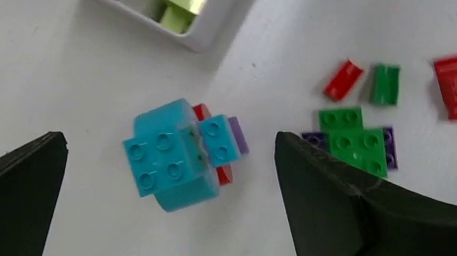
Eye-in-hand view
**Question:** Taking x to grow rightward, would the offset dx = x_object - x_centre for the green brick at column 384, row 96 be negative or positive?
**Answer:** Positive

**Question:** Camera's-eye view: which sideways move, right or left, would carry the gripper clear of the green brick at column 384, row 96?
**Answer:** Left

